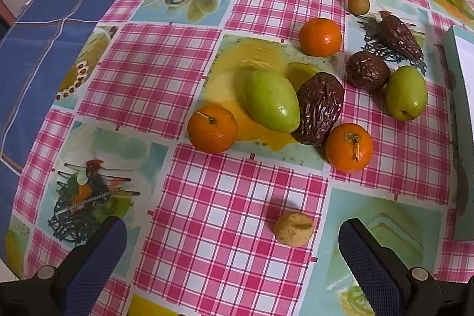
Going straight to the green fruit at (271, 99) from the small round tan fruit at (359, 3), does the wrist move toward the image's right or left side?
left
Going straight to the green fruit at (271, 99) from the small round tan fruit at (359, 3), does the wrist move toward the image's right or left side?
left
